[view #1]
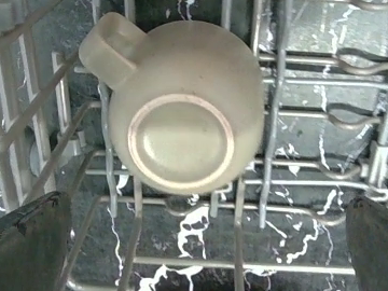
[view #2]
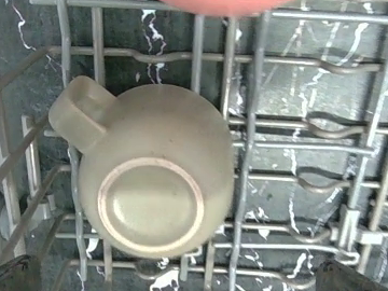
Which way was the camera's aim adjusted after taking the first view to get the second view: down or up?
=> up
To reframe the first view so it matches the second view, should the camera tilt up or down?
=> up
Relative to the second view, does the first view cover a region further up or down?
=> down
